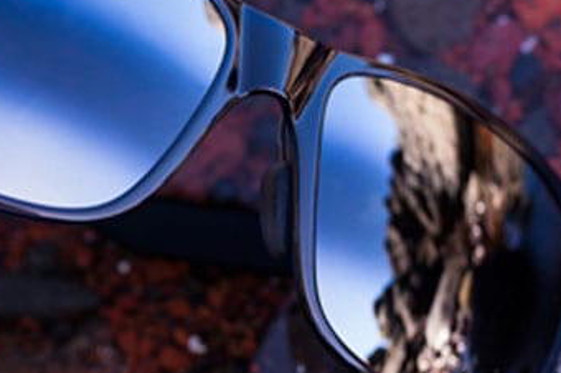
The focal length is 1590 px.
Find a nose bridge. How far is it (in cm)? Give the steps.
Position in the image: (263, 53)
Edges: (263, 12), (264, 91)
Span in pixels = sqrt((264 - 263)^2 + (91 - 12)^2) = 79 px
Physical span ≈ 1.2 cm
Depth = focal length * physical span / span in pixels = 1590 * 1.2 / 79 = 24.2 cm
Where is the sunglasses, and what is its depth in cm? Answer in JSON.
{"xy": [127, 98], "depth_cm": 23.7}
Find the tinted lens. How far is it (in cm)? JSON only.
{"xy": [15, 47], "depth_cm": 23.5}
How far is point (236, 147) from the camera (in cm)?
28.7
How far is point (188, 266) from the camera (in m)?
0.282
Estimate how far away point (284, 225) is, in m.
0.246
